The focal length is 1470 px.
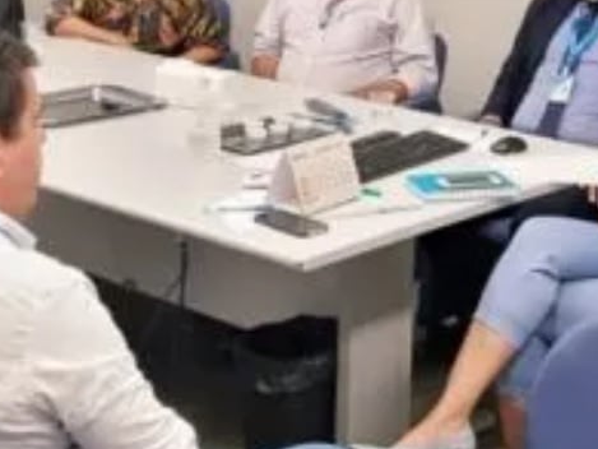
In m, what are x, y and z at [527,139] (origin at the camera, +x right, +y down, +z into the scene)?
(0.53, -0.20, 3.41)

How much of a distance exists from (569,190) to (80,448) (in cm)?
191

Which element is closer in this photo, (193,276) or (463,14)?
(193,276)

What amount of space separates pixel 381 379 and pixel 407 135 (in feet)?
1.96

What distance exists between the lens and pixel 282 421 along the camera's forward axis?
306 centimetres

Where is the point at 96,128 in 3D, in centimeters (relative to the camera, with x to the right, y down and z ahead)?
(-48, -23, 347)

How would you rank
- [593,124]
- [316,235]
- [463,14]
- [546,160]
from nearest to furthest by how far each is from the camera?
1. [316,235]
2. [546,160]
3. [593,124]
4. [463,14]

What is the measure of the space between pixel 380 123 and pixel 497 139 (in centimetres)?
31

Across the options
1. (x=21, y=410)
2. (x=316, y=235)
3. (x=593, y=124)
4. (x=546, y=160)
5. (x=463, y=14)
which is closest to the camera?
(x=21, y=410)

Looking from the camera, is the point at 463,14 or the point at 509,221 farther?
the point at 463,14

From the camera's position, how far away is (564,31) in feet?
13.5

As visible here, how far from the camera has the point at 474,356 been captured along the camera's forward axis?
296 centimetres

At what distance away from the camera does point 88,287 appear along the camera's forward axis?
5.61ft

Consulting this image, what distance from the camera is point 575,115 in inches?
159

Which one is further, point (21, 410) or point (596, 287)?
point (596, 287)

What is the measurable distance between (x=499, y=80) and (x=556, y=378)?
202cm

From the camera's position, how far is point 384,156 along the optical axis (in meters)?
3.18

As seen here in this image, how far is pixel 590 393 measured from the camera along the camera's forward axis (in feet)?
7.78

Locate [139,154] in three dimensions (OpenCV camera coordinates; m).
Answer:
(-0.35, -0.15, 3.24)

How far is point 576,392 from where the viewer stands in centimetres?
238

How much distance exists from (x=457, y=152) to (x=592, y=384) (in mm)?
1022

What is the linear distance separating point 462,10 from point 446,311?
4.58 feet

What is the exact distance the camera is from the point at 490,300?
2986 mm
